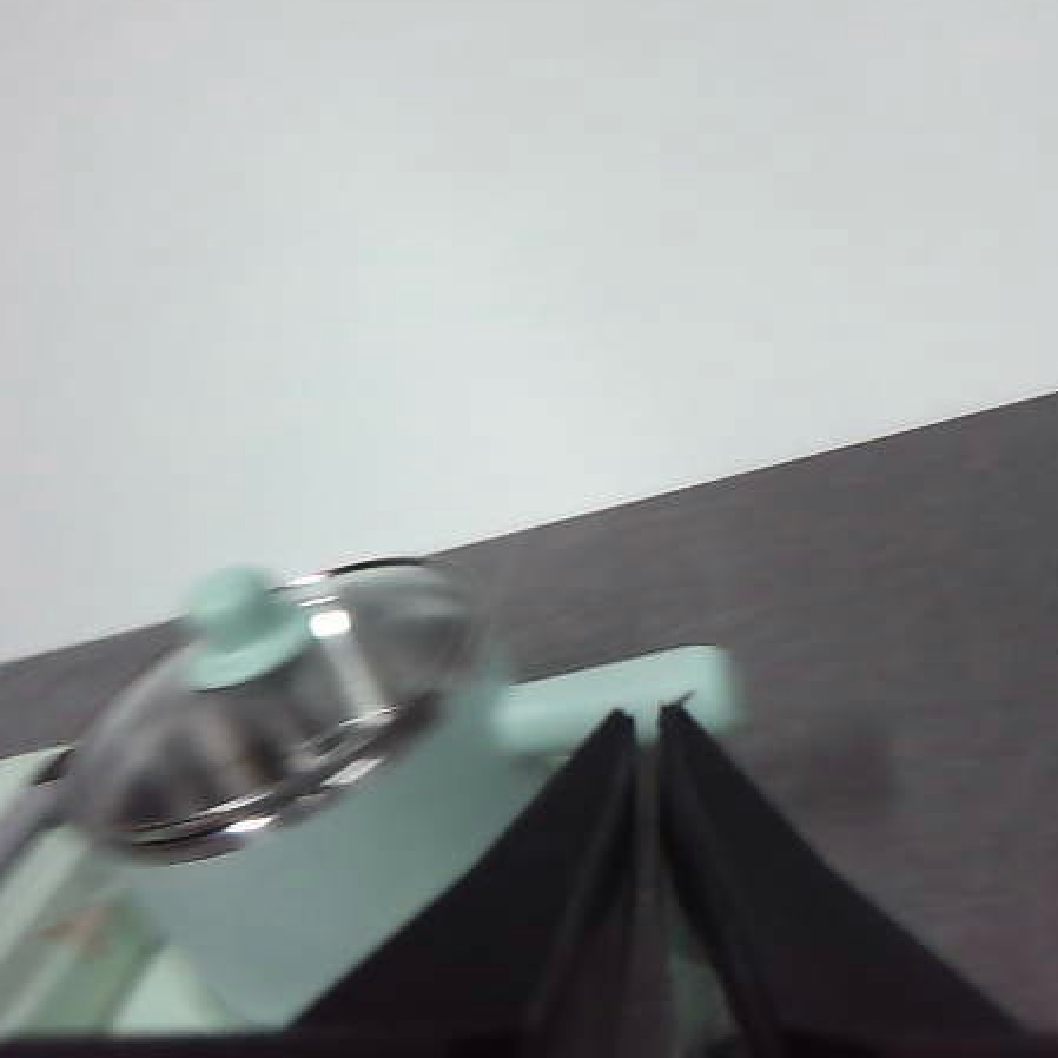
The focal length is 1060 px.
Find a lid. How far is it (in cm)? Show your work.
Location: (309, 679)
Endpoints: (123, 846), (407, 561)
Span in pixels = sqrt((407 - 123)**2 + (846 - 561)**2) = 402 px
Real span ~ 15.3 cm
Distance = focal length * real span / span in pixels = 1060 * 15.3 / 402 = 40.3 cm
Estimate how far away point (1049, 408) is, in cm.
71.7
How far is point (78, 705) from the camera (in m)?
0.804
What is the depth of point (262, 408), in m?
0.814
